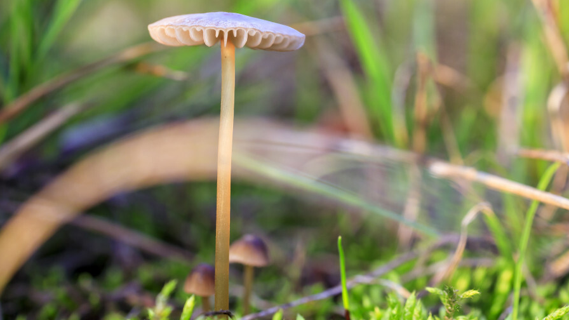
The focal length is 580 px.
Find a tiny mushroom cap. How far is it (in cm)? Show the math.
Location: (225, 31)
Edge pixels: (148, 26), (303, 37)
Apparent size = sqrt((303 - 148)^2 + (37 - 26)^2) = 155 px
True size: about 2.6 cm
Distance = focal length * true size / apparent size = 580 * 2.6 / 155 = 9.7 cm
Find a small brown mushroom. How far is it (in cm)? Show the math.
Location: (229, 43)
Edge pixels: (224, 309), (227, 14)
Apparent size = sqrt((227 - 224)^2 + (309 - 14)^2) = 295 px
True size: about 5.1 cm
Distance = focal length * true size / apparent size = 580 * 5.1 / 295 = 10.0 cm
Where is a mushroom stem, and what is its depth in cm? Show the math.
Location: (224, 175)
Edge pixels: (221, 309), (229, 40)
Apparent size = sqrt((229 - 221)^2 + (309 - 40)^2) = 269 px
True size: about 4.7 cm
Distance = focal length * true size / apparent size = 580 * 4.7 / 269 = 10.1 cm
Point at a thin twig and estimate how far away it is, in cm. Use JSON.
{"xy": [543, 197], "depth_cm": 10.8}
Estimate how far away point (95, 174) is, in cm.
15.4
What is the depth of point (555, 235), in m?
0.141
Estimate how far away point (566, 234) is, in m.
0.138
